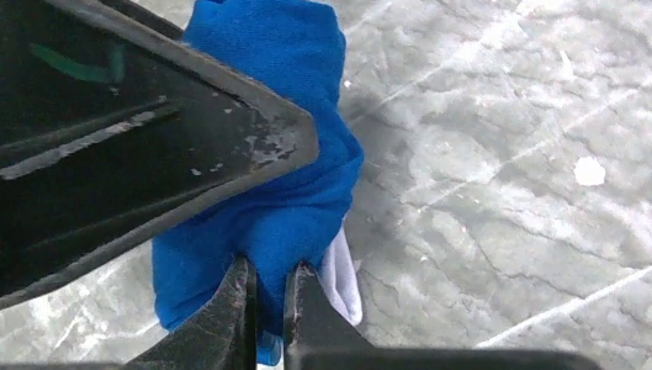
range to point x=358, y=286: 16.1 centimeters
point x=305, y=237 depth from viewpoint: 13.8 centimeters
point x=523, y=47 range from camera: 15.1 centimeters
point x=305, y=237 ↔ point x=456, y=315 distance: 4.8 centimeters
